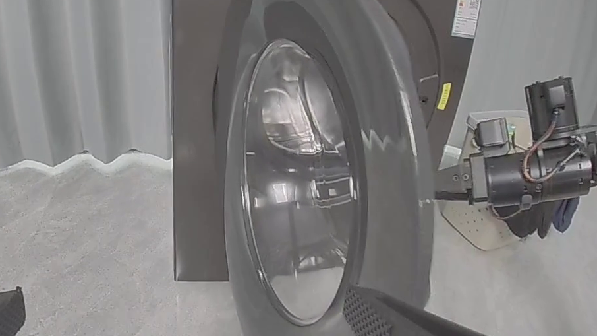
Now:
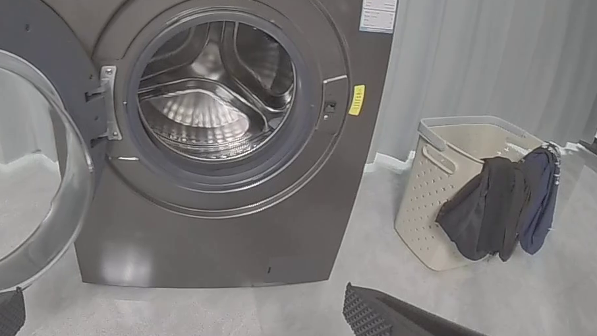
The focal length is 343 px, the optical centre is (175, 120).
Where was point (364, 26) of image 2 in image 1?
[454, 31]
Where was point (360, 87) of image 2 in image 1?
[447, 85]
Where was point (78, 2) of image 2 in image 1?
out of view
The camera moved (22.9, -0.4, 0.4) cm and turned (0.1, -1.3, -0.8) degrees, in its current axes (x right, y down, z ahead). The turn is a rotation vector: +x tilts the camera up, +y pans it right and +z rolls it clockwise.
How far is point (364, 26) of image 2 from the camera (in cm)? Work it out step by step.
In image 1: (454, 31)
Lens distortion: too large to triangulate
Depth by eye ≈ 50.6 cm
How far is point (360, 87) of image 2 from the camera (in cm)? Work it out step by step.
In image 1: (447, 85)
Lens distortion: too large to triangulate
Depth by eye ≈ 54.8 cm
